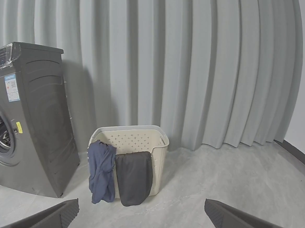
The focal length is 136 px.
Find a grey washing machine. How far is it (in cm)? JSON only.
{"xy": [38, 142], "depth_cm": 55.1}
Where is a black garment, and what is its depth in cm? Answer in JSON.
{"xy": [133, 177], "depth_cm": 59.1}
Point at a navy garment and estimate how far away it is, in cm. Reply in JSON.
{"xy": [101, 172], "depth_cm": 53.6}
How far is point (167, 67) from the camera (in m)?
0.92
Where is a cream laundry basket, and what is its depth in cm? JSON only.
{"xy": [148, 142], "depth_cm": 85.0}
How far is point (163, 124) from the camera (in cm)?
110.9
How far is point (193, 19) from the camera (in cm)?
75.9
